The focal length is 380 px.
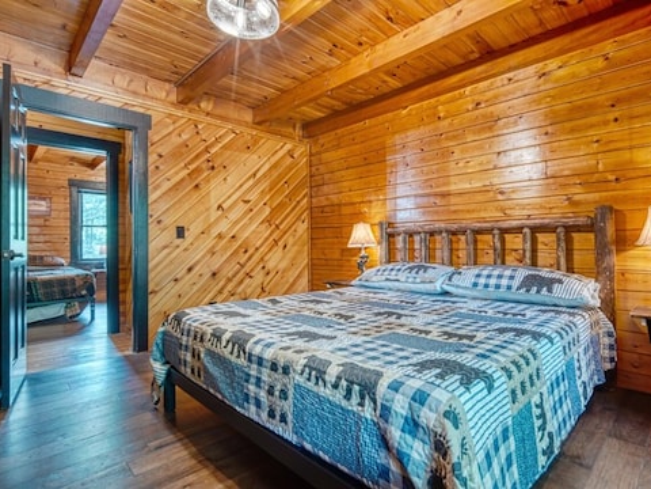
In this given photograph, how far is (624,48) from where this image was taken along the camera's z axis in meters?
2.19

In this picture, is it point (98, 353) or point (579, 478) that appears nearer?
point (579, 478)

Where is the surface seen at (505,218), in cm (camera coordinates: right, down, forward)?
(140, -21, 276)

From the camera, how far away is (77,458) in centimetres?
181

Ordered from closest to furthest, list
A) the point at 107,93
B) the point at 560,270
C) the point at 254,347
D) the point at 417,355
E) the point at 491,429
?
the point at 491,429 → the point at 417,355 → the point at 254,347 → the point at 560,270 → the point at 107,93

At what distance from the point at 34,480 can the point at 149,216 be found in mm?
2261

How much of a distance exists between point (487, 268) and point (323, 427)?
1753mm

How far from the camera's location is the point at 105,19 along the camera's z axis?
246 centimetres

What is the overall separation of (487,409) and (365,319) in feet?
2.97

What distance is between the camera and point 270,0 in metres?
1.84

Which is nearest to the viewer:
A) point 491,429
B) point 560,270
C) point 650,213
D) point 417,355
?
point 491,429

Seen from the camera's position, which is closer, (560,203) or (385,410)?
(385,410)

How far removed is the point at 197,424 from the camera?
81.6 inches

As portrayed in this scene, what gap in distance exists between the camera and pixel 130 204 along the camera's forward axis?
3.68 m

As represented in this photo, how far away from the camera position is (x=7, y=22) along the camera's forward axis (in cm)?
281

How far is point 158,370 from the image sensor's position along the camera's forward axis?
7.24 feet

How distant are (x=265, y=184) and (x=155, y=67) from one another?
4.74ft

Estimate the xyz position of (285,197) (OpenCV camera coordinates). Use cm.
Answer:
(-44, -54, 442)

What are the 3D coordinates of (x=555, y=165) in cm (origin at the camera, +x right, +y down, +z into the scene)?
(165, -57, 251)

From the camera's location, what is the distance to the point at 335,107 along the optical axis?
4122 mm

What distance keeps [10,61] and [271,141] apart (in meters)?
2.15

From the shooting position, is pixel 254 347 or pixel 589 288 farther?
pixel 589 288

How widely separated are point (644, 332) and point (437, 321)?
5.00 ft
